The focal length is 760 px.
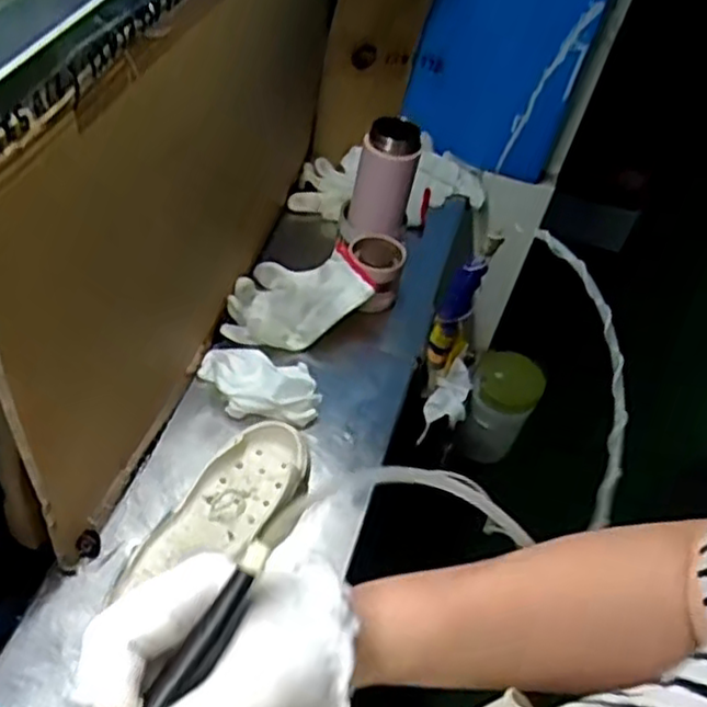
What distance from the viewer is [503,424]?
3.113 feet

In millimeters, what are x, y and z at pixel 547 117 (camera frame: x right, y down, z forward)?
(266, -328, 1118)

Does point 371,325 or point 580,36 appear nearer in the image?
point 371,325

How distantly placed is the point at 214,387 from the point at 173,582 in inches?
19.16

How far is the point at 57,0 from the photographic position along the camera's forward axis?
0.419 m

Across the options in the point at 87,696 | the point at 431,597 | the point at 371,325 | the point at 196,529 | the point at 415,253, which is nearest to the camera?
the point at 87,696

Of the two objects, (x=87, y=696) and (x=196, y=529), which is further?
(x=196, y=529)

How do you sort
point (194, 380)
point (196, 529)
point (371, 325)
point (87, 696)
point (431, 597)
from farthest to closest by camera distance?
1. point (371, 325)
2. point (194, 380)
3. point (196, 529)
4. point (431, 597)
5. point (87, 696)

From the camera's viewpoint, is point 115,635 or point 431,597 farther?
point 431,597

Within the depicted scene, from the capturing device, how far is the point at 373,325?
912mm

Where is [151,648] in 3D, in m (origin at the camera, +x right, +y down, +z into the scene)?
(-0.077, 0.113, 0.284)

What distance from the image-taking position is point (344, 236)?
36.81 inches

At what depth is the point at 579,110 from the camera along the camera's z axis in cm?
109.5

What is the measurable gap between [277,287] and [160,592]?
0.643 m

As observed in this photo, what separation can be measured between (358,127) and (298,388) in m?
0.503

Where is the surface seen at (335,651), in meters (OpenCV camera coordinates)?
(-0.007, 0.117, 0.300)

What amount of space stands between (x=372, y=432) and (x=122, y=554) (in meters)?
0.283

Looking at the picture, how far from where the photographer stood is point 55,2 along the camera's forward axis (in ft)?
1.366

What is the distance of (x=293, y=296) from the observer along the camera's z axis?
910 millimetres

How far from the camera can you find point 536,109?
110.3 cm

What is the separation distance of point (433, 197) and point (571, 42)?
26.5cm

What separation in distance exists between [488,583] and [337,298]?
0.539 meters

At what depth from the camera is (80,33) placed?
1.375 ft
